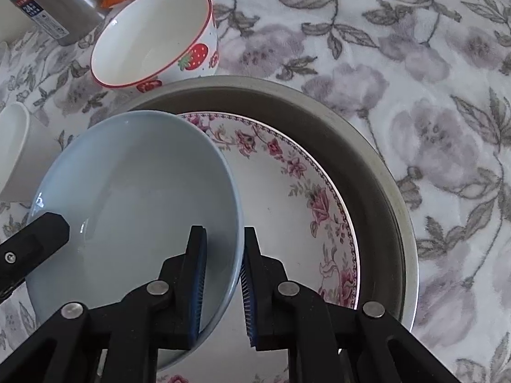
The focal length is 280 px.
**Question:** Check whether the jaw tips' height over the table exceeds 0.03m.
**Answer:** yes

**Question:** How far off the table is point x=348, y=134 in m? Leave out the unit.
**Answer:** 0.058

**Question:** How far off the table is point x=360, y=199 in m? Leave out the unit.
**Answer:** 0.055

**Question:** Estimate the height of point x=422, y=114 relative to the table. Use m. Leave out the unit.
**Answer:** 0.000

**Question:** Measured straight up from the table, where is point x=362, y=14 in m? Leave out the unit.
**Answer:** 0.000

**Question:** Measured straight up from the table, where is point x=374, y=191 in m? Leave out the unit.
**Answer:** 0.058

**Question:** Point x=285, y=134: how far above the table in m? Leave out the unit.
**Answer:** 0.054

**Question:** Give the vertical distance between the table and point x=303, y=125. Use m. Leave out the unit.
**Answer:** 0.056

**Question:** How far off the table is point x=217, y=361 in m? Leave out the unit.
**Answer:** 0.032

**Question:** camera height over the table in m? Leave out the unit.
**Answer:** 0.183

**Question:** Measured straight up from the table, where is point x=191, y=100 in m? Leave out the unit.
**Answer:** 0.055

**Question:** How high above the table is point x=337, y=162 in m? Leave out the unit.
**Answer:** 0.056

